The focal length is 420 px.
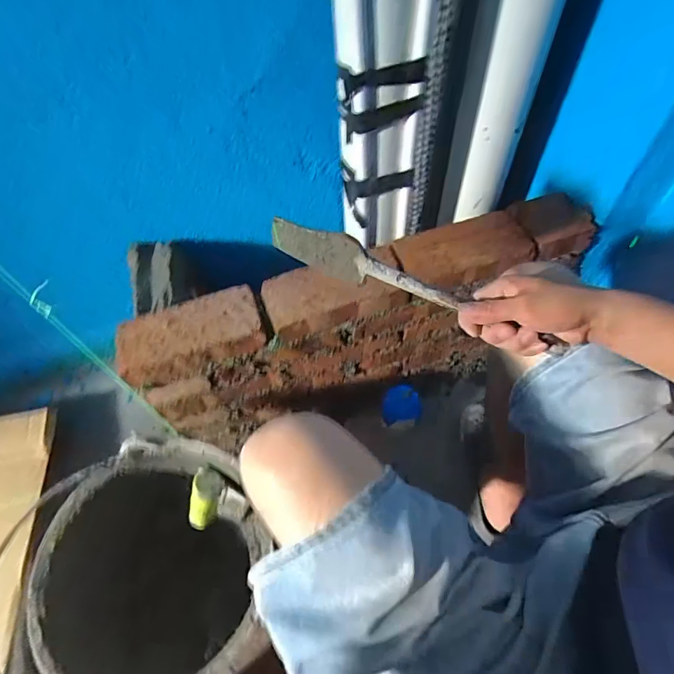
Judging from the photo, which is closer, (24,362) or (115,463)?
(115,463)

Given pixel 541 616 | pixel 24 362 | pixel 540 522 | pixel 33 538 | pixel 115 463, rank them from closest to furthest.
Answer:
1. pixel 541 616
2. pixel 540 522
3. pixel 115 463
4. pixel 33 538
5. pixel 24 362

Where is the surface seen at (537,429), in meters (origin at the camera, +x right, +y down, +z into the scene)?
(0.231, 0.106, 0.481)

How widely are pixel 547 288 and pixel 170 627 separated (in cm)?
75.4

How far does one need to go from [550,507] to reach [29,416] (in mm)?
962

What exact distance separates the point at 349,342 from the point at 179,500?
0.402m

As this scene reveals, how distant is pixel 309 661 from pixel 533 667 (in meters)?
0.173

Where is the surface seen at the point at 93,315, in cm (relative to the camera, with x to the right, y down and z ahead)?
(-48.1, -4.2, 82.1)

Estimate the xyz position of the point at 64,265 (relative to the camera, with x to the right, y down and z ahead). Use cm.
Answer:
(-48.8, -12.7, 74.6)

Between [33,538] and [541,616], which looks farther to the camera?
[33,538]

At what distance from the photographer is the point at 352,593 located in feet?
1.083

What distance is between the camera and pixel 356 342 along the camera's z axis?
0.733m

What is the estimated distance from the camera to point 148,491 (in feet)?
2.295

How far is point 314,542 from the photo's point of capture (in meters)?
0.338

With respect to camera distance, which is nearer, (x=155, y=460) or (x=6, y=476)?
(x=155, y=460)

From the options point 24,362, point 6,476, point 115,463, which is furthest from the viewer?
point 24,362

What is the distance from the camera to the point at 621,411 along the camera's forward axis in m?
0.449

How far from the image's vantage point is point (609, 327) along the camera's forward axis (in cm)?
40.6

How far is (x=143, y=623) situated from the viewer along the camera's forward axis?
659mm

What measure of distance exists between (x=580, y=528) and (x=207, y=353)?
495mm

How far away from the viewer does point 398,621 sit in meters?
0.312

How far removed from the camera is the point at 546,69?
2.091ft

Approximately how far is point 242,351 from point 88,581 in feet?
1.389
